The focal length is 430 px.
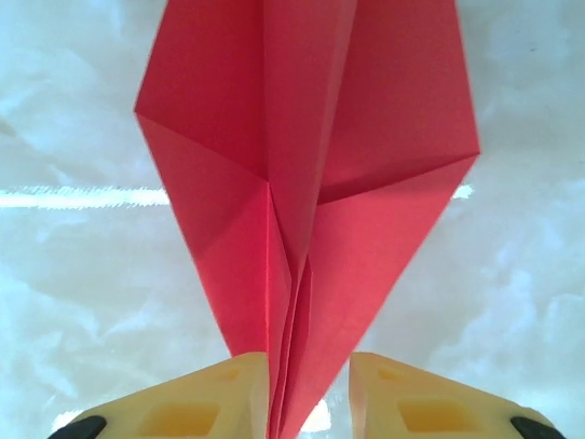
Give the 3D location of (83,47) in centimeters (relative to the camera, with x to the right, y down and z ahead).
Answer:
(-6.5, -5.3, 13.2)

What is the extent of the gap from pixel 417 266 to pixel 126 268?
10.1 centimetres

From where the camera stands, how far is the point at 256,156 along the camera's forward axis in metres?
0.12

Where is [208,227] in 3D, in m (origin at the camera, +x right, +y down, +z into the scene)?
(-0.025, 0.002, 0.130)

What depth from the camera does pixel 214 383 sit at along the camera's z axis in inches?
2.98

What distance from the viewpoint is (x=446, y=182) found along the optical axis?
0.14 m

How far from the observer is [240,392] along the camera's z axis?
7.2 centimetres

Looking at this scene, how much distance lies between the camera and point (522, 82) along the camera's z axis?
0.14m

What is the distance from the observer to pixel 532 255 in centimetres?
15.0

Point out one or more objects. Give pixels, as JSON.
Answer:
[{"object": "paper plane", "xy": [308, 142]}]

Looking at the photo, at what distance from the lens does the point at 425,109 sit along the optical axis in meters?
0.13

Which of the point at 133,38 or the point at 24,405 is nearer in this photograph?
the point at 133,38

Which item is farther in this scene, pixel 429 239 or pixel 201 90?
pixel 429 239

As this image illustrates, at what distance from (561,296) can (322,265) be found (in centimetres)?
9.2

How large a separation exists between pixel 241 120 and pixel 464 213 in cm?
8.3

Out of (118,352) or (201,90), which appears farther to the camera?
(118,352)

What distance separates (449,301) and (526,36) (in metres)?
0.09

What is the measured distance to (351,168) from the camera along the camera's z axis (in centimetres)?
13.7
